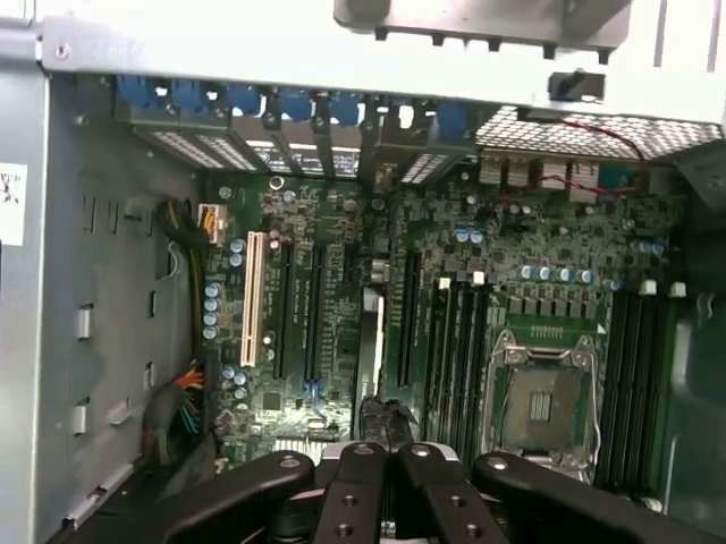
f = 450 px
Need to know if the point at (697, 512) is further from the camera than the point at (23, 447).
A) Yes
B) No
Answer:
A)
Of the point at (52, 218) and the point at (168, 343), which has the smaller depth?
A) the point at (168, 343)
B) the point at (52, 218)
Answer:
B)
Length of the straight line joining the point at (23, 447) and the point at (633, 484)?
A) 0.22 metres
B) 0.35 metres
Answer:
B)
